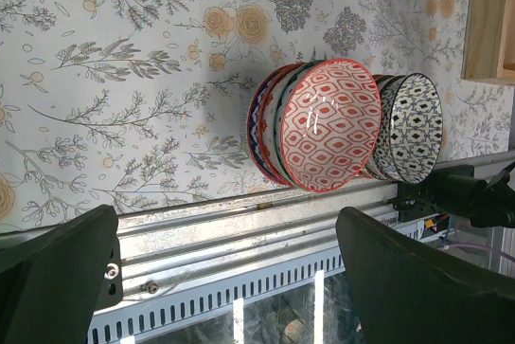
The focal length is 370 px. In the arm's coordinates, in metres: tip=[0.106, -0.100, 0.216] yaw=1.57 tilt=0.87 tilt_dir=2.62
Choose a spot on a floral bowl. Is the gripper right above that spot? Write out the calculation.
Floral bowl: at (331, 117)
Going straight down, the gripper lands at: (110, 151)
Gap right in the image ~ 0.203 m
Gap up in the image ~ 0.030 m
Image right, in the arm's axes = (cos(yaw), sin(yaw)) = (cos(1.57), sin(1.57)) = (0.001, 1.000)
Image up, in the arm's axes = (-sin(yaw), cos(yaw)) = (-1.000, 0.001)
Move = gap right * image right + gap up * image up = 0.203 * (0.001, 1.000) + 0.030 * (-1.000, 0.001) = (-0.030, 0.203) m
Target = tip + move = (0.106, -0.100) + (-0.030, 0.203) = (0.076, 0.103) m
Distance to move = sqrt((-0.030)**2 + 0.203**2) = 0.205 m
Lined up (within 0.02 m)? 0.205 >= 0.02, so no
